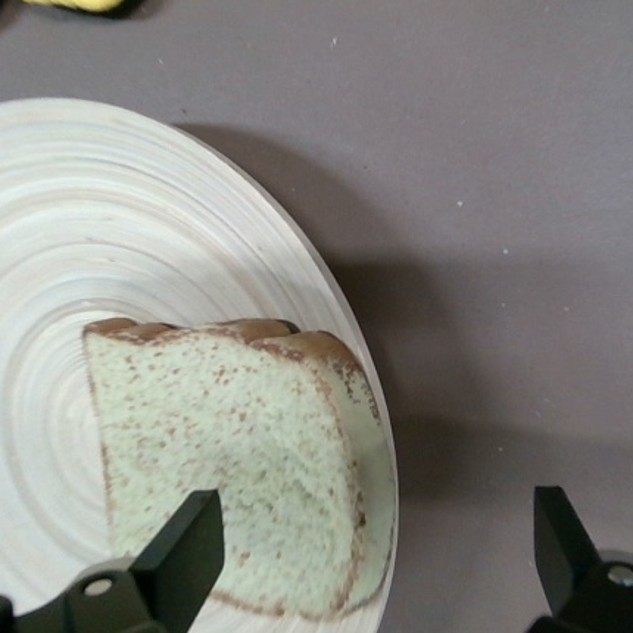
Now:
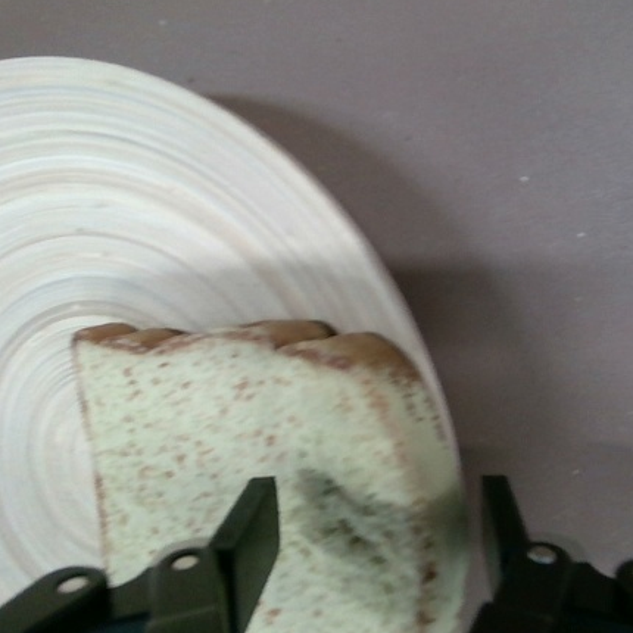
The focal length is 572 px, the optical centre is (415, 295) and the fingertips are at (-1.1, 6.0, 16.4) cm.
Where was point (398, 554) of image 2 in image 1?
[338, 507]
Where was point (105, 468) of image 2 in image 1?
[109, 439]
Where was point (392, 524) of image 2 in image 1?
[333, 483]
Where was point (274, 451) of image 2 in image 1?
[245, 425]
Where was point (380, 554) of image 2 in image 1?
[325, 507]
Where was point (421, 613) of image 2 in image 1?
[354, 552]
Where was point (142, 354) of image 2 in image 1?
[140, 344]
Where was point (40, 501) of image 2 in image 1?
[54, 467]
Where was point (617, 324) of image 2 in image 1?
[535, 326]
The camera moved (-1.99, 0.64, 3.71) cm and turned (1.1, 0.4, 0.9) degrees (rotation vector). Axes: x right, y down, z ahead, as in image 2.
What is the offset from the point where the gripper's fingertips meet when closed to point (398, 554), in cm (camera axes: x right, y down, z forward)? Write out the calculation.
In image 1: (338, 507)
Lens distortion: small
Without the rotation = (338, 507) rotated by (-1.1, -0.4, -0.9) degrees = (337, 521)
Shift in x = 337 - 398 = -61 px
Pixels from centre = 337 - 415 = -78 px
Depth = (focal length * move right - pixels from centre * move ahead) / shift = (572 * (-1.99) - (-78) * 3.71) / (-61) = (-1138.28 - (-289.38)) / (-61) = -848.9 / (-61) = 13.9 cm
Right of the camera = (x - centre x) * depth / focal length = (398 - 415) * 13.9 / 572 = -0.4 cm
Down from the camera = (y - centre y) * depth / focal length = (554 - 295) * 13.9 / 572 = 6.3 cm
From the fingertips = (right, down, depth) - fingertips = (-0.4, 6.3, 13.9) - (-1.1, 6.0, 16.4) = (0.7, 0.3, -2.5) cm
Between the fingers? yes
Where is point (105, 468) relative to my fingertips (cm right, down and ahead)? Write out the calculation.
In image 1: (109, 439)
Lens distortion: small
Without the rotation = (109, 439) rotated by (-1.1, -0.4, -0.9) degrees = (105, 456)
Shift in y = 456 - 468 = -12 px
Pixels from centre = 456 - 295 = 161 px
Depth = (focal length * move down - pixels from centre * move ahead) / shift = (572 * 0.64 - 161 * 3.71) / (-12) = (366.08 - 597.31) / (-12) = -231.23 / (-12) = 19.3 cm
Right of the camera: about -10.7 cm
Down from the camera: about 5.9 cm
From the fingertips = (right, down, depth) - fingertips = (-10.7, 5.9, 19.3) - (-1.1, 6.0, 16.4) = (-9.6, -0.1, 2.9) cm
Between the fingers? no
